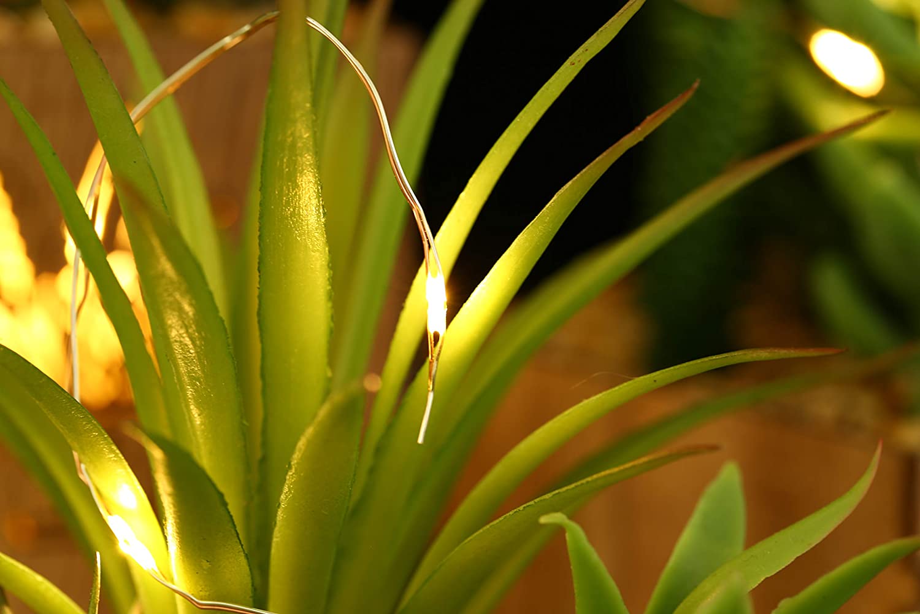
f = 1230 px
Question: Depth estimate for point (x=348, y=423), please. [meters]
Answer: Roughly 0.105 m.

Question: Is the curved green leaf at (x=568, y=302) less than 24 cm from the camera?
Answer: yes

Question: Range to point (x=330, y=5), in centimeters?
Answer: The camera is 13.0 cm from point (x=330, y=5).

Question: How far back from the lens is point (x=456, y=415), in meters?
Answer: I'd say 0.134 m.

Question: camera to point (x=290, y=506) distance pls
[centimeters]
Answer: Roughly 11.1 cm from the viewpoint.

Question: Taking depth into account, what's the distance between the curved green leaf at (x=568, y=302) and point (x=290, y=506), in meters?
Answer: Estimated: 0.039 m.

